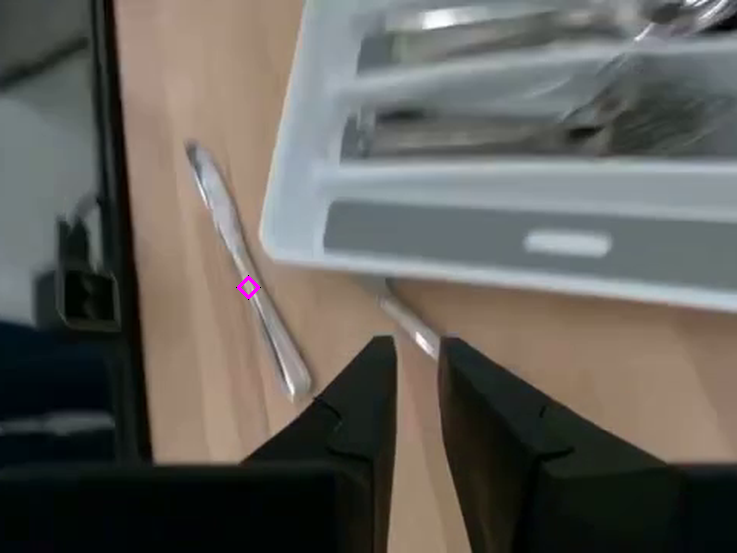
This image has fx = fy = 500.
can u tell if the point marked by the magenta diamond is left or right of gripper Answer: Left.
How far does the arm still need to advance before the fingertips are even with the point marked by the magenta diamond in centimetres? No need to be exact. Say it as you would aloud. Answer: Twenty-one centimetres.
